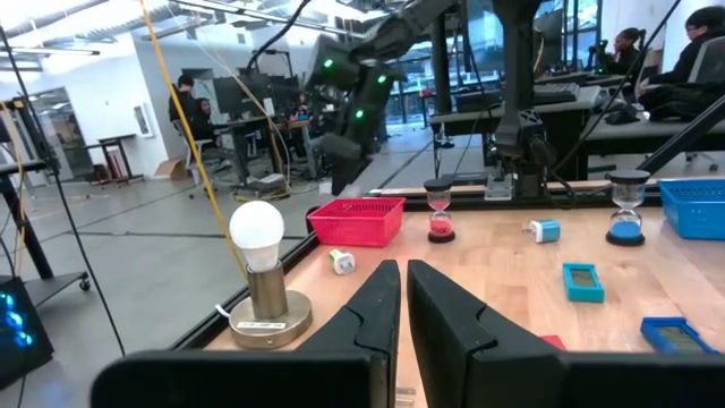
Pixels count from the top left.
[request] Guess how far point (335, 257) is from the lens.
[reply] about 549 millimetres
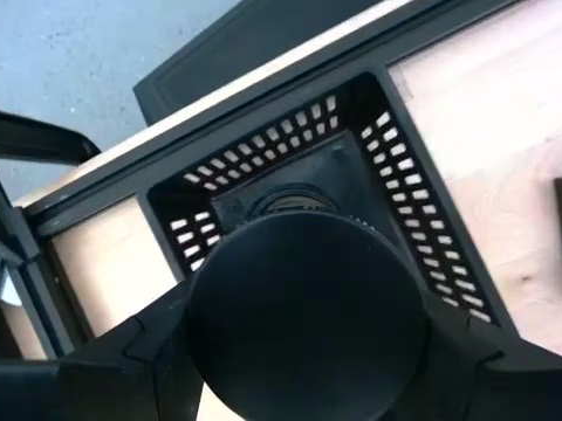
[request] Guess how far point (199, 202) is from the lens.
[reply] about 195 millimetres
